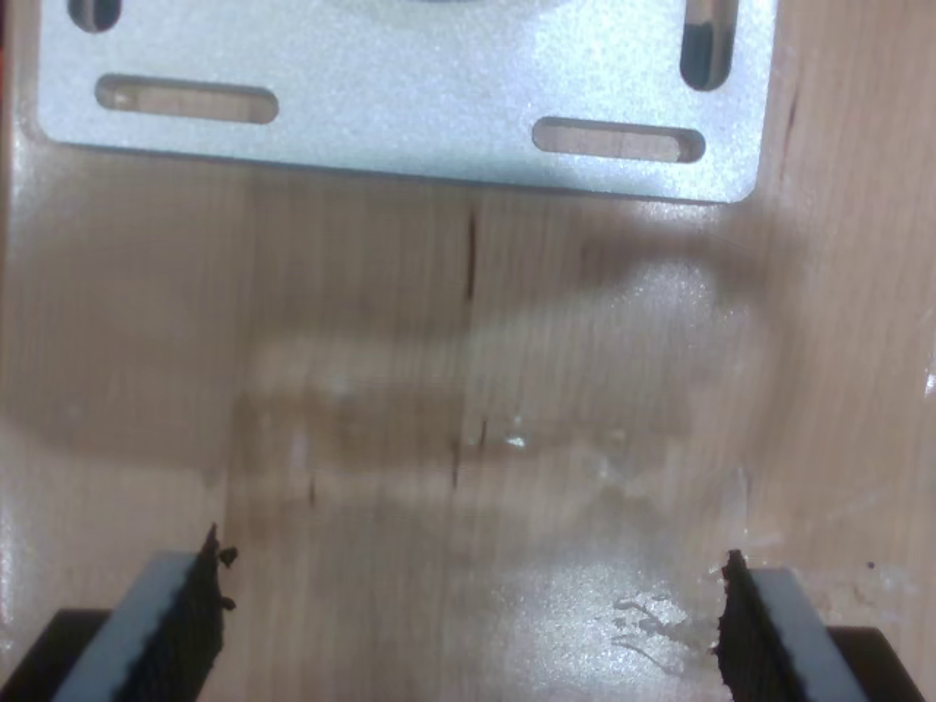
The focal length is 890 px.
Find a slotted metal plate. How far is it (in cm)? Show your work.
Location: (408, 88)
Edge pixels: (31, 101), (765, 101)
Apparent size = 765 - 31 = 734 px
Real size: about 13.5 cm
Distance = focal length * real size / apparent size = 890 * 13.5 / 734 = 16.4 cm
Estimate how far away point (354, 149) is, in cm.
16.7
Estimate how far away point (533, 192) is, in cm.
17.3
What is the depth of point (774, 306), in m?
0.178
